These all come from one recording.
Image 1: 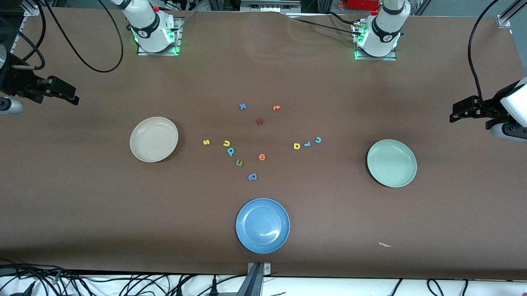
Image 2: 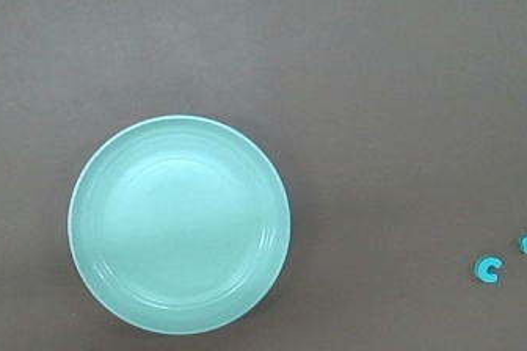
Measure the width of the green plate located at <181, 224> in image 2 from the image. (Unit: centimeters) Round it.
20
